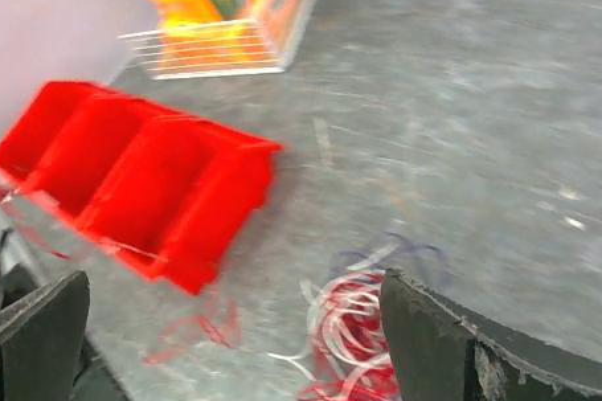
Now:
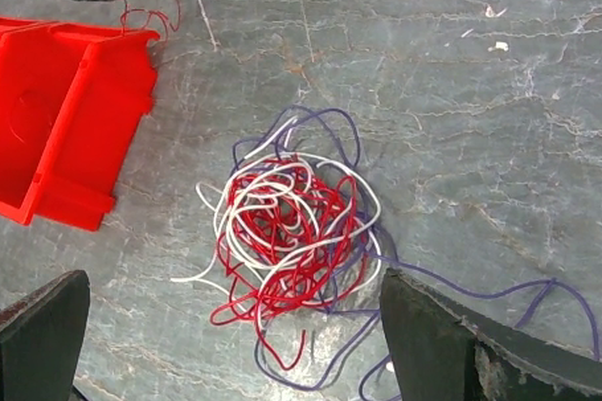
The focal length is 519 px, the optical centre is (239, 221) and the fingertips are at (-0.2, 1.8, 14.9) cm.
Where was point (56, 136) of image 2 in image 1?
[192, 216]
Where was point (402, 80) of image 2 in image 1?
[486, 231]
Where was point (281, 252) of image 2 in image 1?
[367, 352]
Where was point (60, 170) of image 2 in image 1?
[185, 241]
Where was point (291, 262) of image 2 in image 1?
[374, 363]
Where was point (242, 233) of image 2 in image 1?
[334, 329]
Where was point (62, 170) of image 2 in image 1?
[186, 241]
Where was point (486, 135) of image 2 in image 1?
[552, 293]
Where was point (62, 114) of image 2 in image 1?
[200, 199]
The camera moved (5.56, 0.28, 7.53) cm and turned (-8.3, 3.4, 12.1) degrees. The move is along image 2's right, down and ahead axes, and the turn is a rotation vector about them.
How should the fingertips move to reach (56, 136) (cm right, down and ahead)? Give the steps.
Match in image 1: (192, 216)
Lens distortion: small
Without the rotation = (192, 216) rotated by (8.3, -3.4, -12.1) degrees = (152, 154)
Disparity in x = 152 - 56 = 96 px
Pixels from centre = 152 - 239 = -87 px
Depth = (focal length * move right - pixels from centre * move ahead) / disparity = (519 * 5.56 - (-87) * 7.53) / 96 = (2885.64 - (-655.11)) / 96 = 3540.75 / 96 = 36.9 cm
Right of the camera = (x - centre x) * depth / focal length = (56 - 239) * 36.9 / 519 = -13.0 cm
Down from the camera = (y - centre y) * depth / focal length = (136 - 221) * 36.9 / 519 = -6.0 cm
From the fingertips = (right, down, depth) - fingertips = (-13.0, -6.0, 36.9) - (-0.2, 1.8, 14.9) = (-12.8, -7.8, 22.0) cm
Would the fingertips close on that exact spot? no
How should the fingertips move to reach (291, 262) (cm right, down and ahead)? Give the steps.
Match in image 1: (374, 363)
Lens distortion: small
Without the rotation = (374, 363) rotated by (8.3, -3.4, -12.1) degrees = (357, 257)
Disparity in x = 357 - 291 = 66 px
Pixels from centre = 357 - 239 = 118 px
Depth = (focal length * move right - pixels from centre * move ahead) / disparity = (519 * 5.56 - 118 * 7.53) / 66 = (2885.64 - 888.54) / 66 = 1997.1 / 66 = 30.3 cm
Right of the camera = (x - centre x) * depth / focal length = (291 - 239) * 30.3 / 519 = 3.0 cm
Down from the camera = (y - centre y) * depth / focal length = (262 - 221) * 30.3 / 519 = 2.4 cm
From the fingertips = (right, down, depth) - fingertips = (3.0, 2.4, 30.3) - (-0.2, 1.8, 14.9) = (3.2, 0.6, 15.4) cm
Would the fingertips close on that exact spot? no
